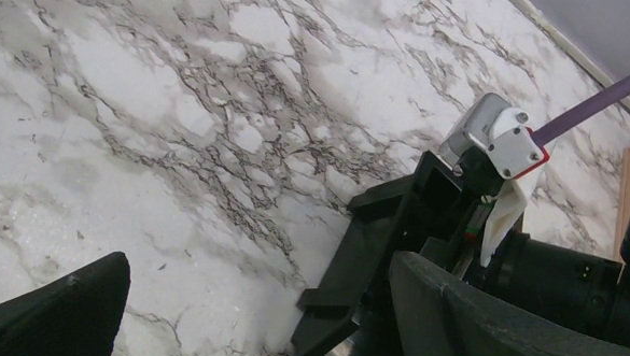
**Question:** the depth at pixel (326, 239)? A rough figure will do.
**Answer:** That's 38 centimetres.

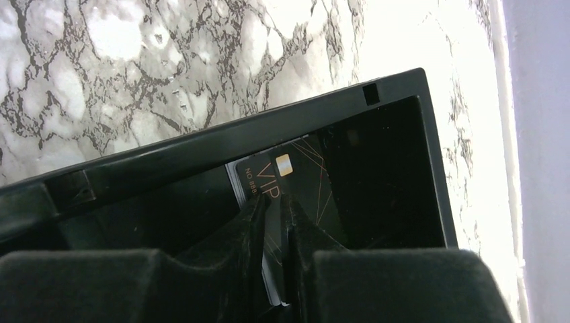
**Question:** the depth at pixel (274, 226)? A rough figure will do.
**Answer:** That's 17 centimetres.

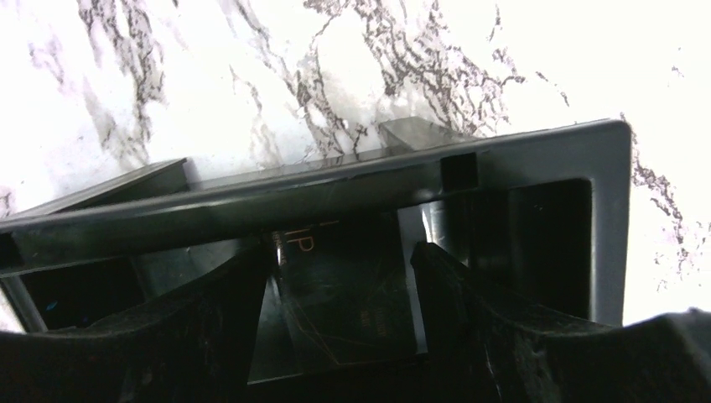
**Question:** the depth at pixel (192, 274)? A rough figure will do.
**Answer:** That's 15 centimetres.

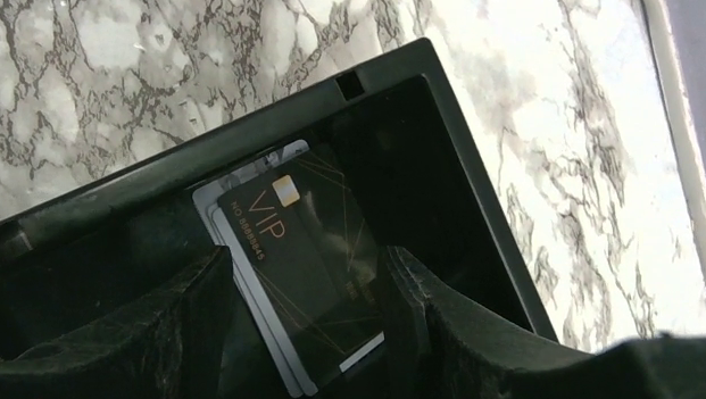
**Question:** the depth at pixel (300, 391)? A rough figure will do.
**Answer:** That's 20 centimetres.

